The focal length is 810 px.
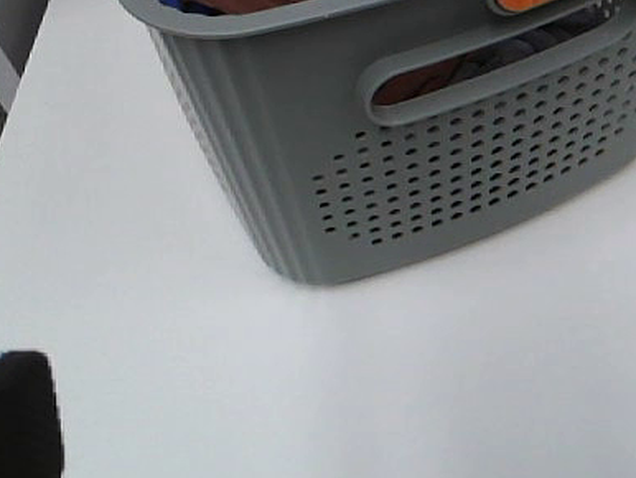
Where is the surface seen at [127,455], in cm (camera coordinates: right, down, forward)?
(-8.8, 10.1, 39.7)

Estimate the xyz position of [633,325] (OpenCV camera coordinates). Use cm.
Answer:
(15.3, 4.2, 39.1)

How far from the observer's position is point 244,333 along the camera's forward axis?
423mm

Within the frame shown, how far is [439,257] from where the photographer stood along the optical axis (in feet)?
1.411

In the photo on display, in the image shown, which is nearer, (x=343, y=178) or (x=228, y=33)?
(x=228, y=33)

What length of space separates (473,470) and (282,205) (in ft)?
0.475

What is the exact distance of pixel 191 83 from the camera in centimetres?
30.4

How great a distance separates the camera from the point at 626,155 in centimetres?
42.6

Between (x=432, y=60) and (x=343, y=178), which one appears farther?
(x=343, y=178)

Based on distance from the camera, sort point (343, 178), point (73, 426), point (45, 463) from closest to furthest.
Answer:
point (45, 463)
point (343, 178)
point (73, 426)

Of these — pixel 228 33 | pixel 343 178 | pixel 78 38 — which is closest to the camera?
pixel 228 33

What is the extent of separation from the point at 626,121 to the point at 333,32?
0.631 ft

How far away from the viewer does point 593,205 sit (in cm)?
43.4

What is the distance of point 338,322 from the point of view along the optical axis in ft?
1.372

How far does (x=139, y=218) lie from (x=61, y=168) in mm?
69

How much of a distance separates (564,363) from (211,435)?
170 millimetres

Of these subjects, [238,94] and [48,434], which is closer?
[48,434]

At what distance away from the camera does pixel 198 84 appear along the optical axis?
30.2 centimetres

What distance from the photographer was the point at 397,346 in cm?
40.5

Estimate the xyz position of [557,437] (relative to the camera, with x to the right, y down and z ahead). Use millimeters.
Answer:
(108, 89, 367)

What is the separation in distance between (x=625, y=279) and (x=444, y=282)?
0.091 m

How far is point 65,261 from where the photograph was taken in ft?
1.534

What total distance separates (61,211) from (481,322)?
25.2 cm
